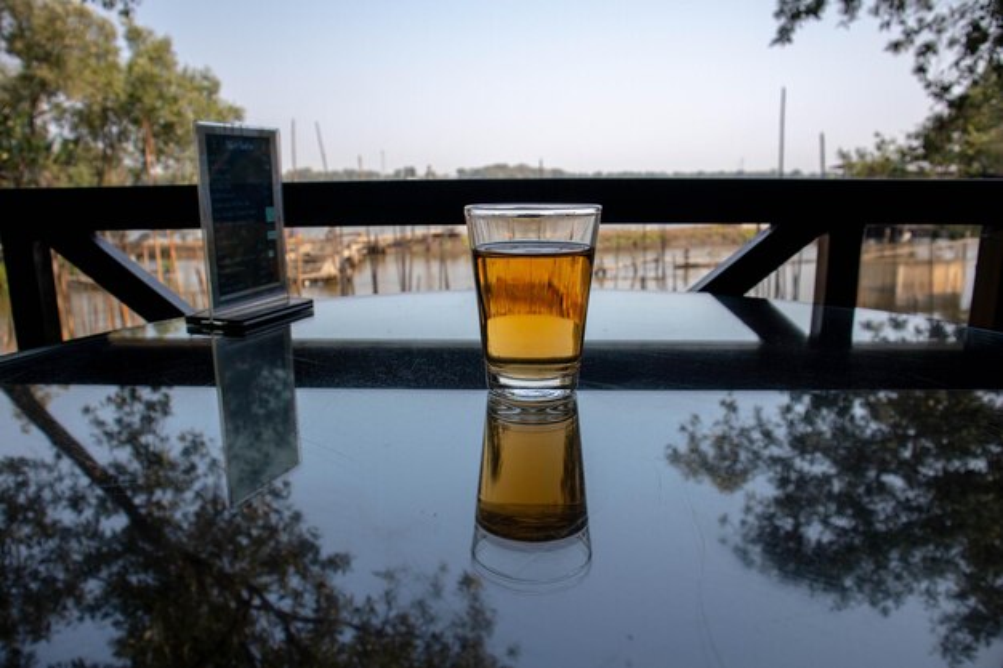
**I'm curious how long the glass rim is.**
Approx. 0.084 meters.

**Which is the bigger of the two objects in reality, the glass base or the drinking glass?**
The drinking glass.

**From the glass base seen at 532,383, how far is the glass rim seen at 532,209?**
Approx. 0.110 meters.

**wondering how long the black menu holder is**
Approx. 0.202 meters.

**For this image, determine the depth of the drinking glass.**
Approx. 0.567 meters.

